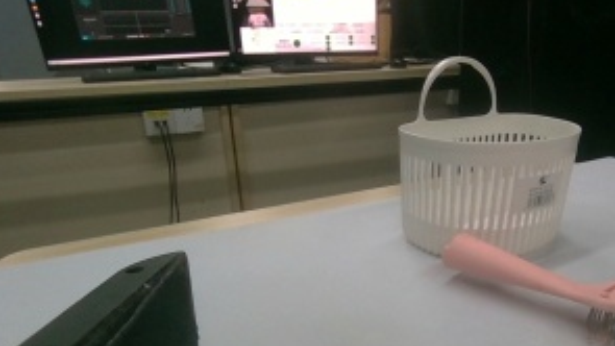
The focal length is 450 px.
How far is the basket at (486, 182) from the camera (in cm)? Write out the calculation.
True size: about 13.9 cm
Edge pixels: (400, 144), (567, 181)
Size in pixels = sqrt((567 - 400)^2 + (181 - 144)^2) = 171 px
Distance from the camera = focal length * true size / size in pixels = 450 * 13.9 / 171 = 36.6 cm
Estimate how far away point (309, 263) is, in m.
0.379
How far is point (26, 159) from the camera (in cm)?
122.8
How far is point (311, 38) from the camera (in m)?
1.797
